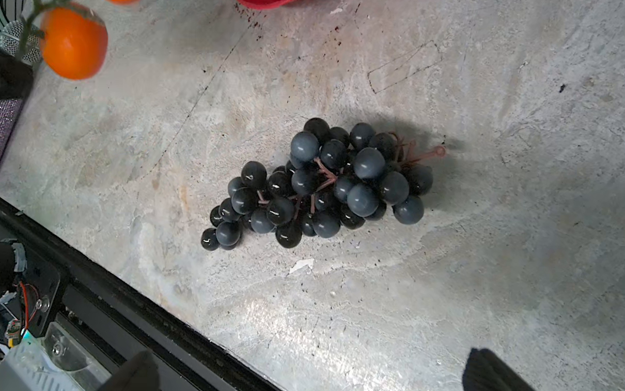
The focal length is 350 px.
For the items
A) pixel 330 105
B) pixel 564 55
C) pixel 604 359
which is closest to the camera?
pixel 604 359

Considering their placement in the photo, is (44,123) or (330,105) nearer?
(330,105)

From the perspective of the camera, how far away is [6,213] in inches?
18.46

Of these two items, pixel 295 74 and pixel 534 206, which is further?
pixel 295 74

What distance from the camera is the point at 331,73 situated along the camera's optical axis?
0.943ft

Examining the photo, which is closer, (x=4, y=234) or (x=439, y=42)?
(x=439, y=42)

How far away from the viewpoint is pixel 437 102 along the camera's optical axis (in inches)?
9.73

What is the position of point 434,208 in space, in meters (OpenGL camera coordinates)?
(0.083, -0.008, -0.238)

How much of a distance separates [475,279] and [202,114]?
27.4cm

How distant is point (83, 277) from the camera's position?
37.8 centimetres

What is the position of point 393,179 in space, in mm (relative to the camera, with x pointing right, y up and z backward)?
(46, 9, -196)

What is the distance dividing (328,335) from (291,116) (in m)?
0.17

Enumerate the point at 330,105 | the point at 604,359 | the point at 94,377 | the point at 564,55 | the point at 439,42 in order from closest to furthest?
the point at 604,359 < the point at 564,55 < the point at 439,42 < the point at 330,105 < the point at 94,377

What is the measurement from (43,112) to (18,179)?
0.299 feet

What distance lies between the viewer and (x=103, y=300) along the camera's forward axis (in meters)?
0.37

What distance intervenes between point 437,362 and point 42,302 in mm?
402

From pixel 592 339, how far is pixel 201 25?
404mm

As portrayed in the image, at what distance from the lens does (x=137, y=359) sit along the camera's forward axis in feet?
0.29

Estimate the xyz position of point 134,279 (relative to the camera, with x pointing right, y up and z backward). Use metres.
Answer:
(-0.175, -0.076, -0.349)

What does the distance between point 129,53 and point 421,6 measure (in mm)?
342

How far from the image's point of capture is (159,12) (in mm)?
398

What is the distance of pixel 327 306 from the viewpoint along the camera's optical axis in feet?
0.85

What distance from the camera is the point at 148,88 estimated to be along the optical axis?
385 mm
